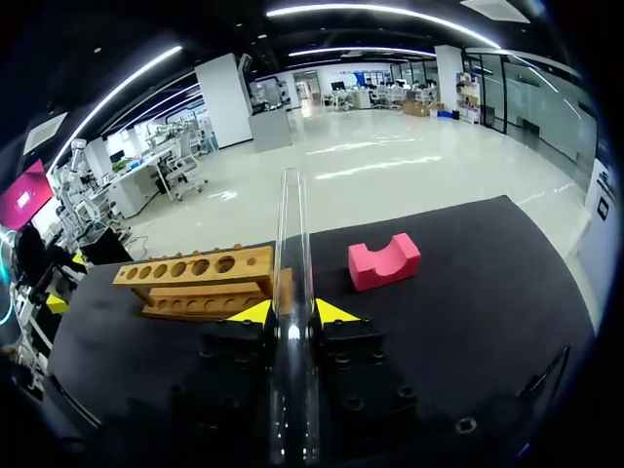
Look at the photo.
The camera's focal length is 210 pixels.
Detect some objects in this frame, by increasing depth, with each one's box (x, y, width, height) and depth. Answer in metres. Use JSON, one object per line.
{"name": "pink foam block", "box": [348, 233, 73, 59], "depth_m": 0.214}
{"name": "wooden test tube rack", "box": [113, 247, 160, 74], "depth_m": 0.254}
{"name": "white desk", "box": [90, 144, 84, 74], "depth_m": 2.669}
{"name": "white office chair", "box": [166, 132, 42, 69], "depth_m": 2.732}
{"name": "white desk", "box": [248, 108, 44, 44], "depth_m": 3.432}
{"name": "white office chair", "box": [389, 88, 16, 21], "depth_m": 4.725}
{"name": "white office chair", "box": [377, 87, 14, 22], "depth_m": 4.994}
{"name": "white office chair", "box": [370, 90, 16, 18], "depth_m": 5.167}
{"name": "white desk", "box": [349, 90, 22, 19], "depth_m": 5.215}
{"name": "white office chair", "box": [337, 91, 17, 20], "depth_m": 5.265}

